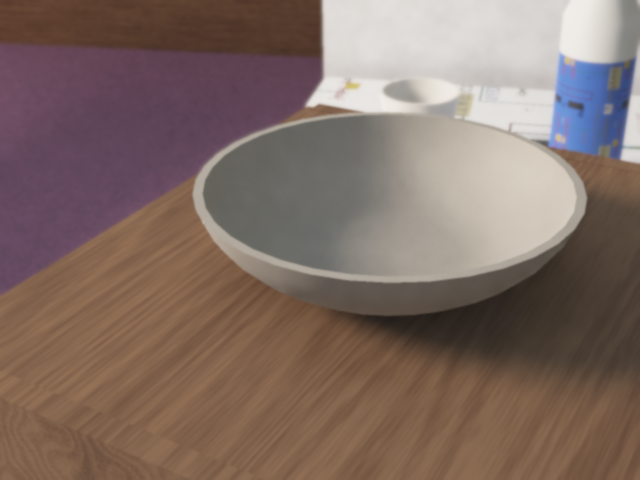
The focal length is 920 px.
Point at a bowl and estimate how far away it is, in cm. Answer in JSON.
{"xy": [389, 210], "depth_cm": 32.5}
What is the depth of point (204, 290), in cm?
28.8
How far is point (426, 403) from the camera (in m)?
0.238
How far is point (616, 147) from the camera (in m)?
0.947
